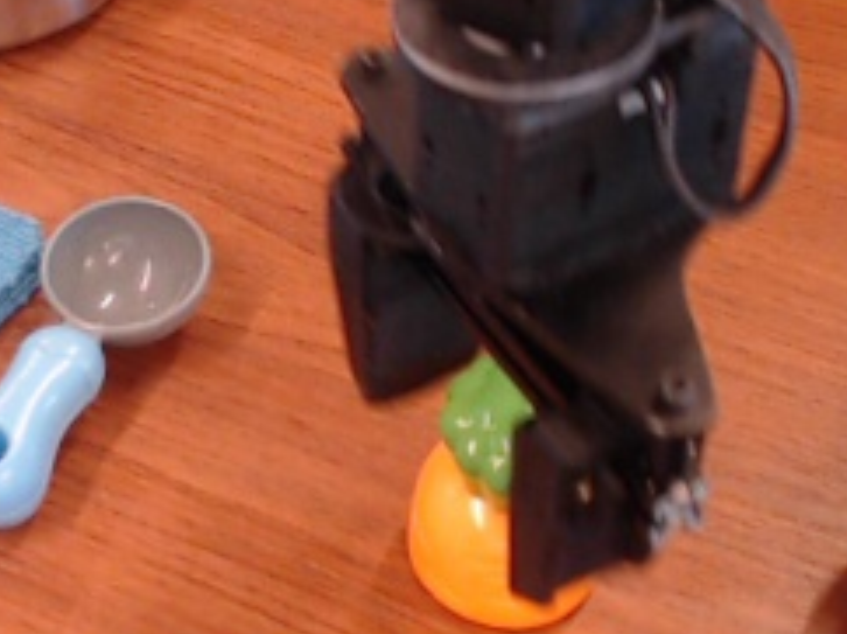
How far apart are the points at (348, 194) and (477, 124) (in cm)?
6.1
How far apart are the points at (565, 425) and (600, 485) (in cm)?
1.1
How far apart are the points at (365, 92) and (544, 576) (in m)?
0.089
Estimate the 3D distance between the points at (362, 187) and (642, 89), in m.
0.071
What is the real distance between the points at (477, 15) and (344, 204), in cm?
7.6
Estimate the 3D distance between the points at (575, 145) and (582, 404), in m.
0.043
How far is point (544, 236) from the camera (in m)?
0.332
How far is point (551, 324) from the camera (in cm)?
33.2
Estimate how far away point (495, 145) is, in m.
0.317
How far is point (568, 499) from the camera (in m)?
0.336
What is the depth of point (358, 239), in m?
0.378
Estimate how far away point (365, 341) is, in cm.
39.8
